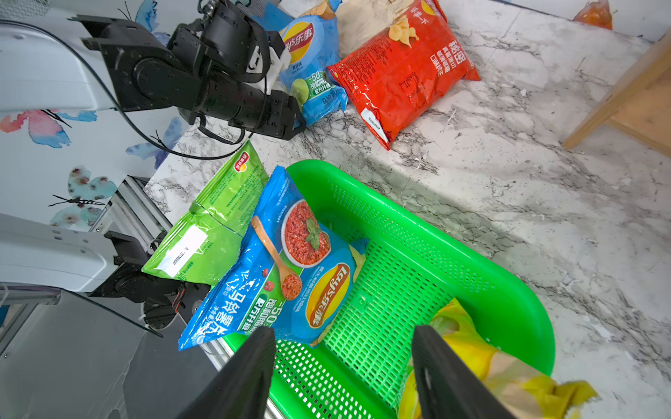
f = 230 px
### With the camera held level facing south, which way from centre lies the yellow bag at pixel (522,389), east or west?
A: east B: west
B

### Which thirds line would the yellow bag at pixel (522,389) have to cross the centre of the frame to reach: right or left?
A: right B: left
B

